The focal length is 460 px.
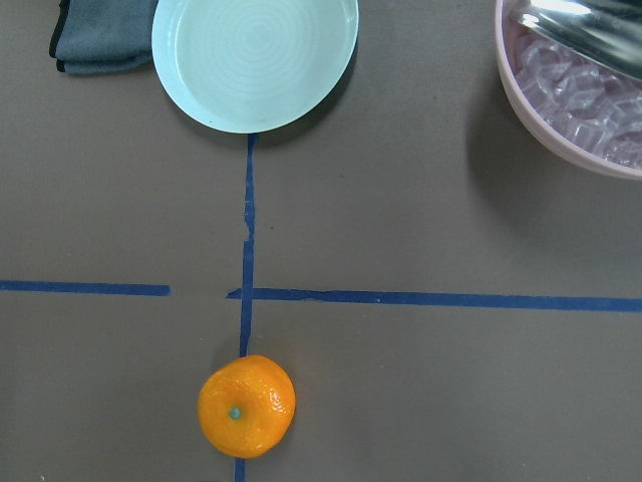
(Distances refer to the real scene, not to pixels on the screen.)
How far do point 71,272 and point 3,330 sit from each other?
0.299ft

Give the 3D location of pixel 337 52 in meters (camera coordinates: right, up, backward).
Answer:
(0.013, 0.159, -0.395)

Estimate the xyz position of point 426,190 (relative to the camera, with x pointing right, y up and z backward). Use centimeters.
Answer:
(8.6, 4.1, -38.2)

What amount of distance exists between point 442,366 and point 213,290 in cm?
20.4

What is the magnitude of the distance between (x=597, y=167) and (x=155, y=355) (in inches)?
14.68

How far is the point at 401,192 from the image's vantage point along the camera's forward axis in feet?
1.266

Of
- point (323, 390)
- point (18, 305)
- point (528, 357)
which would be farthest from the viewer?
point (18, 305)

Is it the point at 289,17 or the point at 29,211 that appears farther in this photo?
the point at 29,211

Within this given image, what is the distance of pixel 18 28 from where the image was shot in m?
0.467

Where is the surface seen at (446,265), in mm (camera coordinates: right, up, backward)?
(101, -21, -375)

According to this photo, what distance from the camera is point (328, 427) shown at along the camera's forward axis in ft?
1.254

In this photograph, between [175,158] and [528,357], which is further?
[175,158]

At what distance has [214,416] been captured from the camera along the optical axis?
344 mm

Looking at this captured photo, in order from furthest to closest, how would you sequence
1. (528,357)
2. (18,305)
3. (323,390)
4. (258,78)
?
1. (18,305)
2. (258,78)
3. (323,390)
4. (528,357)

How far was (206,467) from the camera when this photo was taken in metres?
0.398

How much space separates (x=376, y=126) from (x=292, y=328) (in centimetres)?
18.6

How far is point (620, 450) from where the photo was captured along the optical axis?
0.343 meters

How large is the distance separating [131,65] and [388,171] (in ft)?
0.861

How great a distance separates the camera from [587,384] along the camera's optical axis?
1.149 ft

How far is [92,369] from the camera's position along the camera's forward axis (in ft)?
1.392

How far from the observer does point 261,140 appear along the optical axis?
0.411m

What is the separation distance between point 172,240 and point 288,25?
0.716 feet

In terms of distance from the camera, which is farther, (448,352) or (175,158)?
(175,158)
